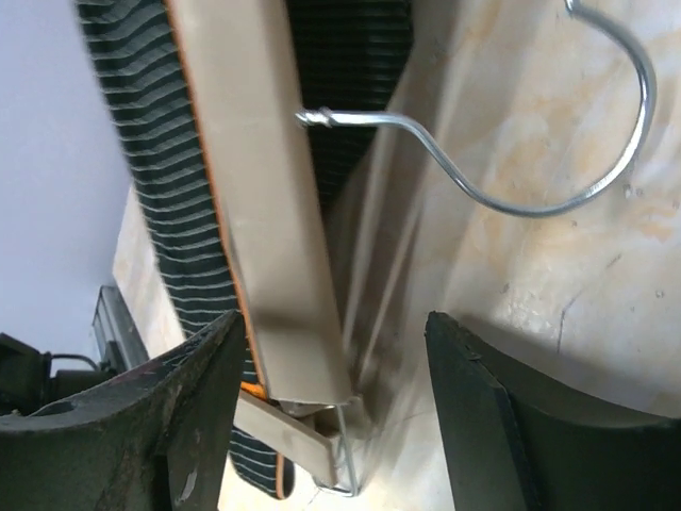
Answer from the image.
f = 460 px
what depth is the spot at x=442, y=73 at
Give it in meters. Approximately 0.179m.
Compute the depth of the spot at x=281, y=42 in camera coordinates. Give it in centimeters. Its depth is about 12.2cm.
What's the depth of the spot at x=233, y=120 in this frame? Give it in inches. Somewhere near 5.1in.
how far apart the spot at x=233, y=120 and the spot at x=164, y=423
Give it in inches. Straight line: 3.3in.
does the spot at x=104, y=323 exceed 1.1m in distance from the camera No
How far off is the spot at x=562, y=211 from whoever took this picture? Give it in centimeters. The depth is 12.8cm.
